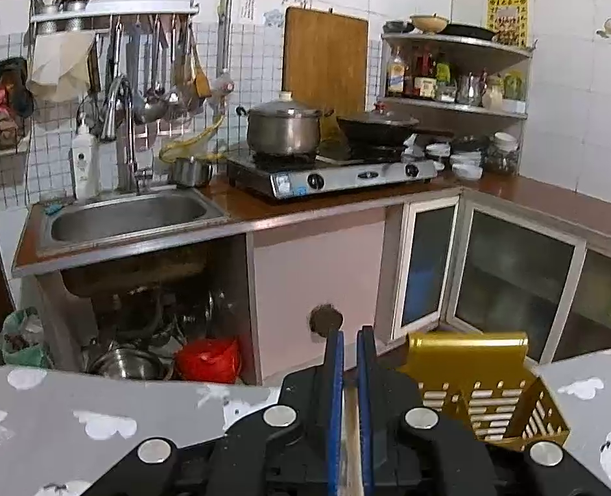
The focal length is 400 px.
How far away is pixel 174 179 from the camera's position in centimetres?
138.4

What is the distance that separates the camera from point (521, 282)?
1.369 m

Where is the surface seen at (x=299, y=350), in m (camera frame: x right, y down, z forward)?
(-0.025, 0.358, 1.375)

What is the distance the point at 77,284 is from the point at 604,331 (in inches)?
65.19

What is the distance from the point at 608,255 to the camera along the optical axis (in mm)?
1017

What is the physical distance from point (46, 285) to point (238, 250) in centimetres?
54.2

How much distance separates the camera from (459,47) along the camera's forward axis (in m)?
1.656

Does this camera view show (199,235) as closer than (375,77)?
Yes

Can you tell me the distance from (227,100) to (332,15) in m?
0.621

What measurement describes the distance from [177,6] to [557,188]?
1778mm

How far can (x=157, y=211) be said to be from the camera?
1133 mm

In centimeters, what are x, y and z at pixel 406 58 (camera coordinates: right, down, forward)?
(47.6, -92.9, 176.4)

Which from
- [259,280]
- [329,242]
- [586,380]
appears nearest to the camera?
[586,380]

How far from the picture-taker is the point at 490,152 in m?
1.798

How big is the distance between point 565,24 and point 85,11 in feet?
6.553

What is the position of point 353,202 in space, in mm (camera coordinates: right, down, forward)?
(144, -138, 1208)

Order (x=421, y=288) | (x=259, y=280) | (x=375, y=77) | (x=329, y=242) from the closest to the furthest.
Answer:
(x=259, y=280), (x=329, y=242), (x=421, y=288), (x=375, y=77)

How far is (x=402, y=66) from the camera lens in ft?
5.790

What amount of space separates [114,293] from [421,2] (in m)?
1.968

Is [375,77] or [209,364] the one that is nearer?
[209,364]

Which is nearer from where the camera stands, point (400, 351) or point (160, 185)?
point (160, 185)

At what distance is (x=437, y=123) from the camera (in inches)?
79.19

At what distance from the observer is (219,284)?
1303 millimetres
